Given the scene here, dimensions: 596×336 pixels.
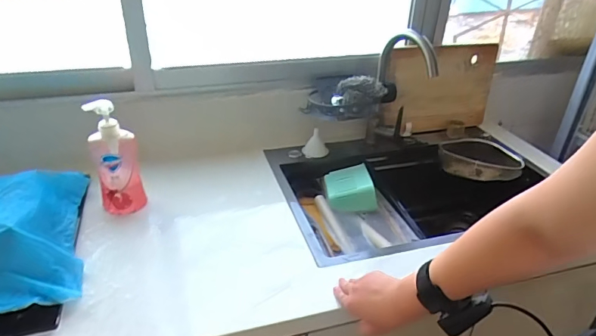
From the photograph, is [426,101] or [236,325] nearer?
[426,101]

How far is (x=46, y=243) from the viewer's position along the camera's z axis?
702 millimetres

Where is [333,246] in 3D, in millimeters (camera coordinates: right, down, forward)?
(75, 163, 876)

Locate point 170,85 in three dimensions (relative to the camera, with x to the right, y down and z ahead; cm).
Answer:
(-29.3, -19.0, 96.7)

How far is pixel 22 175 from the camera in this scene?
810 millimetres

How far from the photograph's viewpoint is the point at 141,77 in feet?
3.099

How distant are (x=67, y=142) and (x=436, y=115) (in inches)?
38.11

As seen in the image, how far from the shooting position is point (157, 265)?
1.238 m

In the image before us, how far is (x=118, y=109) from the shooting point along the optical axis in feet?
3.160

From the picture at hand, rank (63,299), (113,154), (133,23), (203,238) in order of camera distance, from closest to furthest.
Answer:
(63,299) → (113,154) → (133,23) → (203,238)

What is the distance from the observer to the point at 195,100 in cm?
97.9

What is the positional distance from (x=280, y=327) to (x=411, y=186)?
2.160 feet

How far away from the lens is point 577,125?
1272 mm

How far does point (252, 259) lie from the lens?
1.327 metres

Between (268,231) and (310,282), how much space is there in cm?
24.6

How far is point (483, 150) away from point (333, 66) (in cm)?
47.0

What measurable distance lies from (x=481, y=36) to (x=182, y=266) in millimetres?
1167

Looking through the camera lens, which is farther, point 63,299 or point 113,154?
point 113,154

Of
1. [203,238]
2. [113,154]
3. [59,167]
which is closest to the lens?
[113,154]

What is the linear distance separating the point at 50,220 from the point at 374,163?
0.754 meters

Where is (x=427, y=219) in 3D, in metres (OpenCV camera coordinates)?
(0.375, 0.148, 1.217)

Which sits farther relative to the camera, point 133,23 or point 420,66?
point 420,66

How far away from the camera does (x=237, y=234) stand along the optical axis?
1279mm
